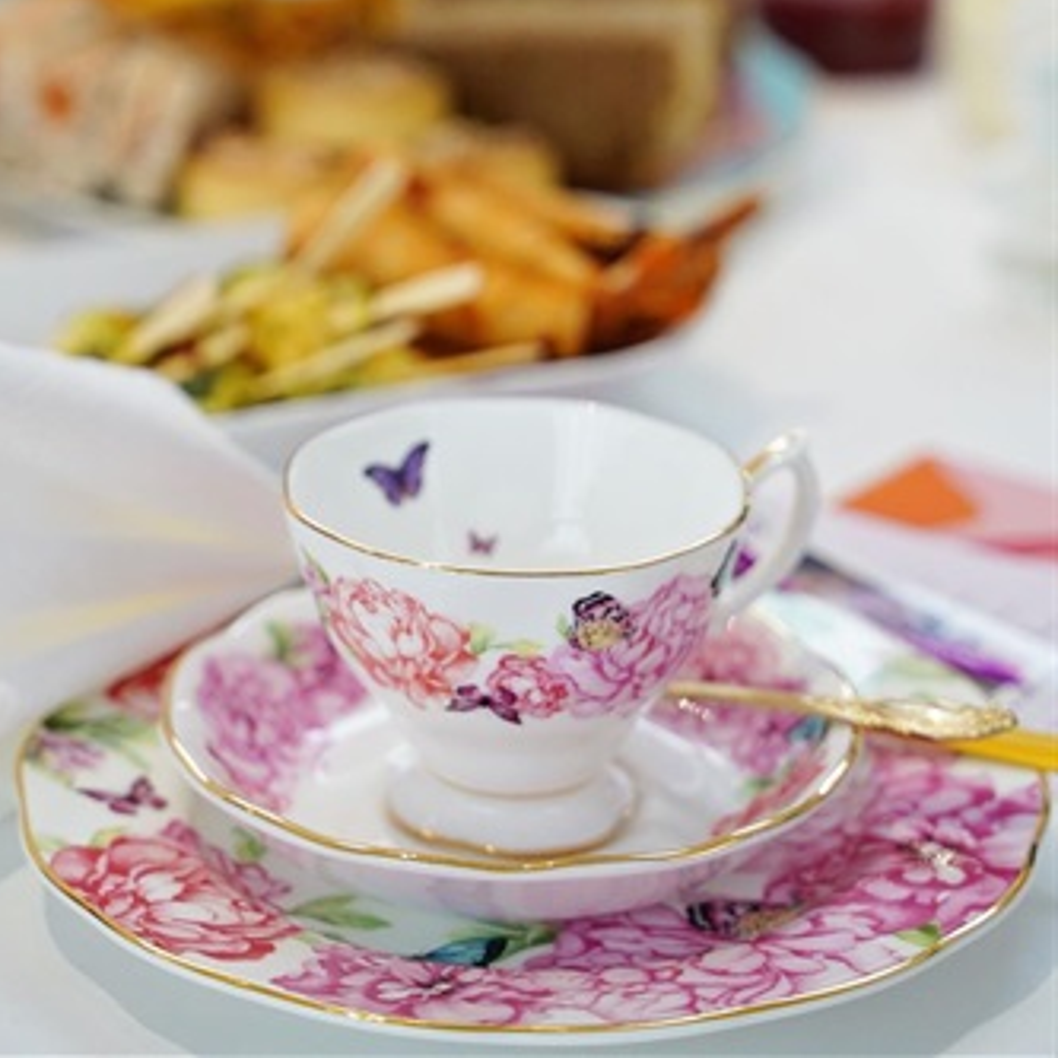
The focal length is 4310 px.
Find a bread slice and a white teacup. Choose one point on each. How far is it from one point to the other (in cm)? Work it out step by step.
Bread slice: at (583, 68), depth ≈ 127.7 cm
White teacup: at (529, 592), depth ≈ 87.1 cm
Gap in the image plane ≈ 11.7 cm
Depth gap = 127.7 - 87.1 = 40.6 cm
Straight-line distance = √(gap in the image plane² + depth gap²) = √(11.7² + 40.6²) = 42.3 cm
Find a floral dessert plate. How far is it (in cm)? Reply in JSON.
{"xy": [341, 757], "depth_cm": 92.7}
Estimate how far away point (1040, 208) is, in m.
1.198
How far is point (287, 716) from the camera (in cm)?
93.2
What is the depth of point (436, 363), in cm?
107.2
